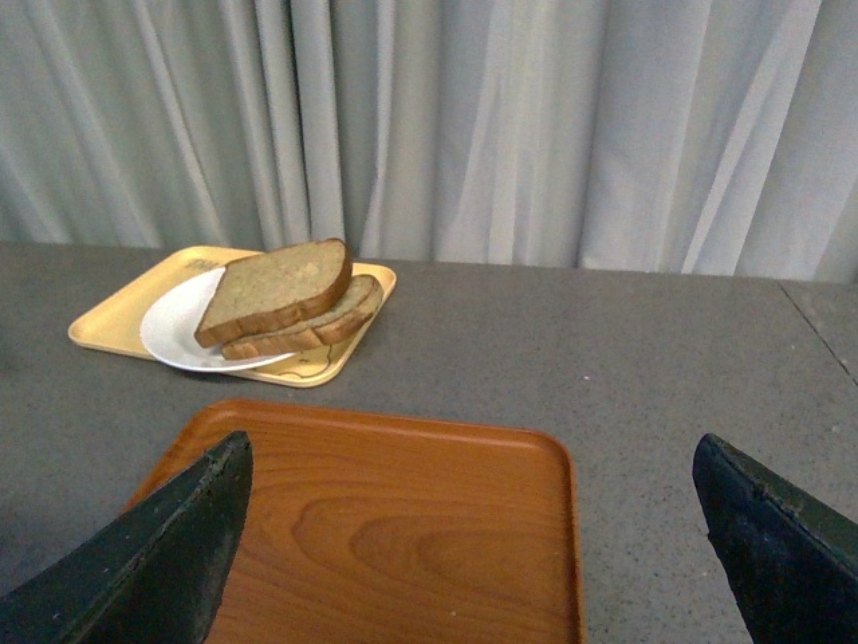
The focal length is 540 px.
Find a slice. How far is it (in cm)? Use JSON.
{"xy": [275, 289], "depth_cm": 48.8}
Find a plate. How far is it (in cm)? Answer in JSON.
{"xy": [170, 321], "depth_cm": 55.6}
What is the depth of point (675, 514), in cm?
37.0
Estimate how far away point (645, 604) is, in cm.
31.8
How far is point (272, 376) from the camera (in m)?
0.496
